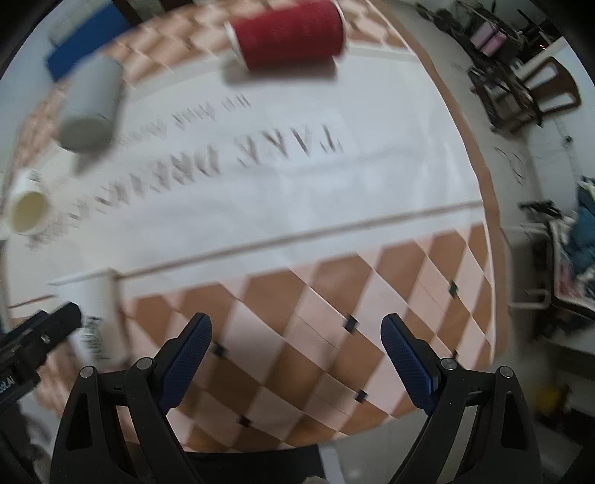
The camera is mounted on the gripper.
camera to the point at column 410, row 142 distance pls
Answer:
Approx. 8.3 in.
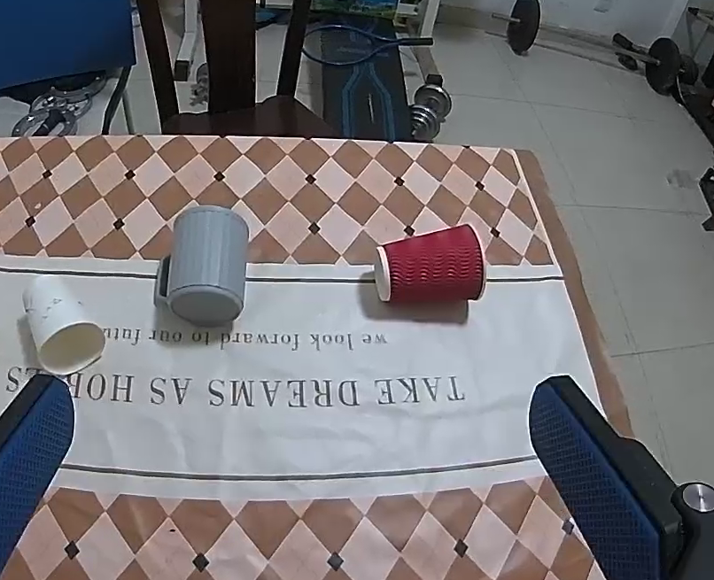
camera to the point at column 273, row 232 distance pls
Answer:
Approx. 26.3 in.
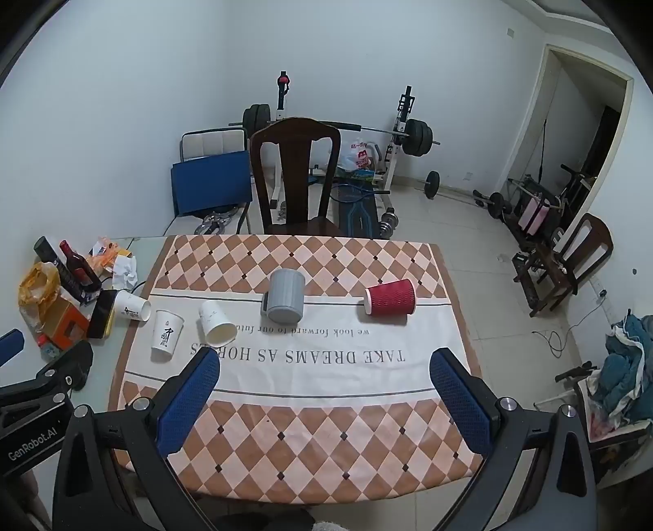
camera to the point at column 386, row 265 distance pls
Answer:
Approx. 28.6 in.
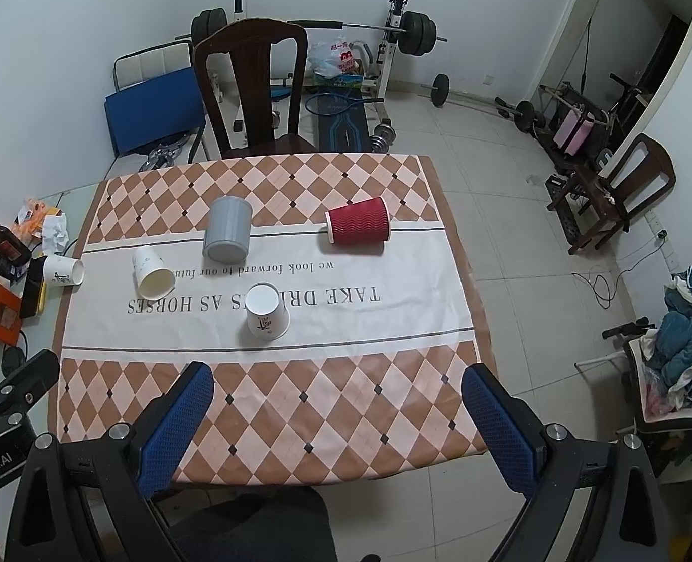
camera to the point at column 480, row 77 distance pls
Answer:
Approx. 84.4 in.
